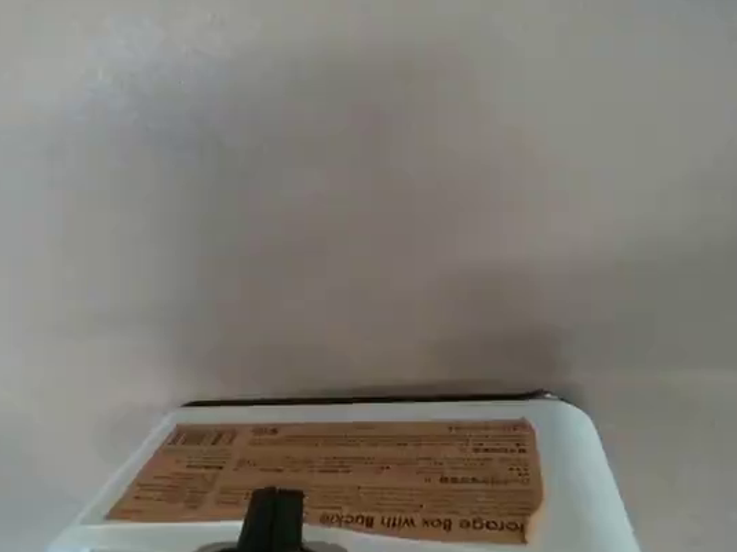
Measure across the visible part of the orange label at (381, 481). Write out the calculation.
Physical span ~ 15.2 cm
Edges: (131, 481), (540, 481)
Apparent span = 540 - 131 = 409 px
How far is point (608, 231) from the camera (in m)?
0.182
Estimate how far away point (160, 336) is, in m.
0.256
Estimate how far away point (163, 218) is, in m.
0.224
